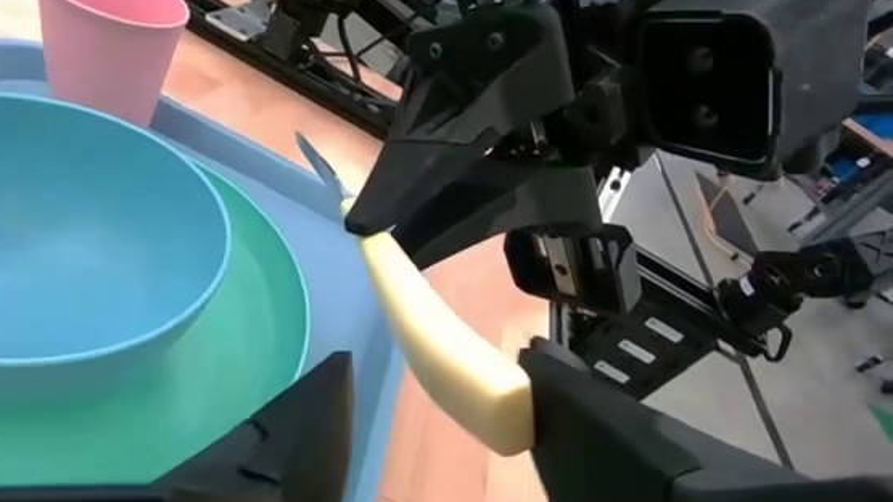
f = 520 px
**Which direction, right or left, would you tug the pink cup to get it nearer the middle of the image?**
right

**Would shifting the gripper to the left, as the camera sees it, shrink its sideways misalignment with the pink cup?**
yes

